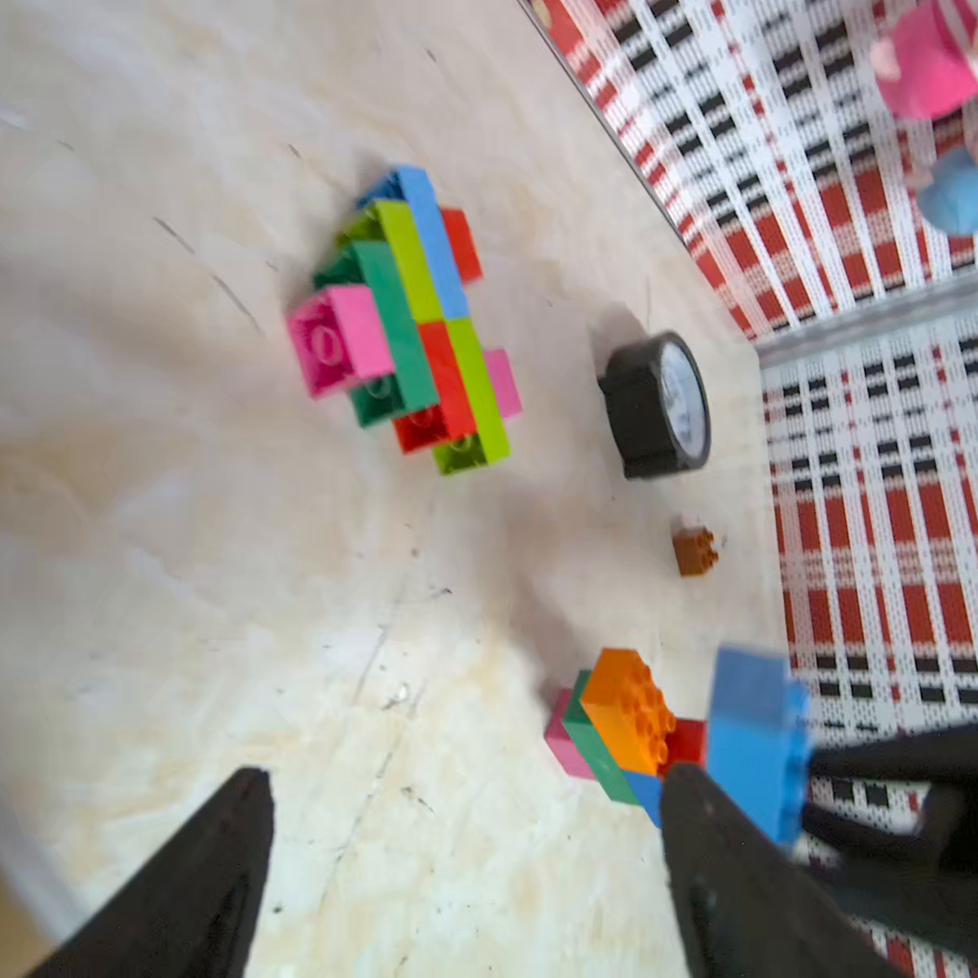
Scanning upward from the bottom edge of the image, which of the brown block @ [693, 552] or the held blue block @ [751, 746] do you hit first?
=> the held blue block
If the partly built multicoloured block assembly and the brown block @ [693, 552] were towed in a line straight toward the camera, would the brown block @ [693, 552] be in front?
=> no
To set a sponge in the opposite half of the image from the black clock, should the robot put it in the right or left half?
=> left
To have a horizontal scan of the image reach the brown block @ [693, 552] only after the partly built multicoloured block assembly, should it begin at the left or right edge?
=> left
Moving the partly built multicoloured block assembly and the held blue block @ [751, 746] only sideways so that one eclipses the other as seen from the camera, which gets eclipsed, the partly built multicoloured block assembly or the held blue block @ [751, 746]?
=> the partly built multicoloured block assembly
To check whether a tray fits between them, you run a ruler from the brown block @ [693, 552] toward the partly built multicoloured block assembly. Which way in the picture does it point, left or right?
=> left
